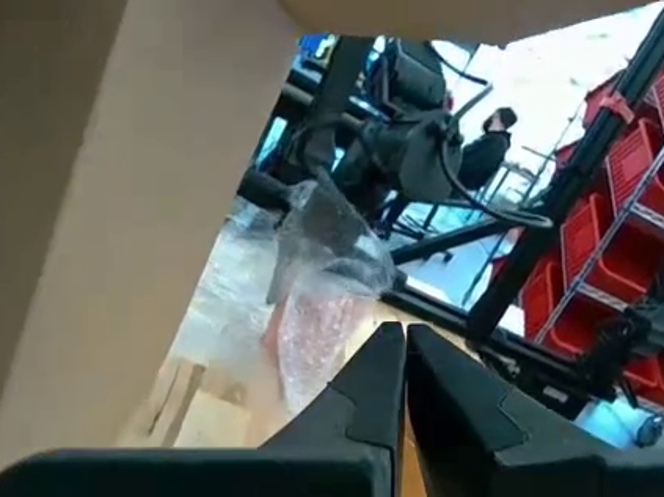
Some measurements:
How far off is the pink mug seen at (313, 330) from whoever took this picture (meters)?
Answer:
around 0.499 m
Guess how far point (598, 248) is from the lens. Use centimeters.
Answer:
around 171.8 cm
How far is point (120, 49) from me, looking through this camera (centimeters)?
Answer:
around 12.8 cm
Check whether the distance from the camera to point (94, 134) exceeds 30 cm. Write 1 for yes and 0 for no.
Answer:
0
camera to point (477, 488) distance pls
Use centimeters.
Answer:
around 6.0 cm
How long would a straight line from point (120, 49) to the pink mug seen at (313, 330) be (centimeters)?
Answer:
around 39.4 cm
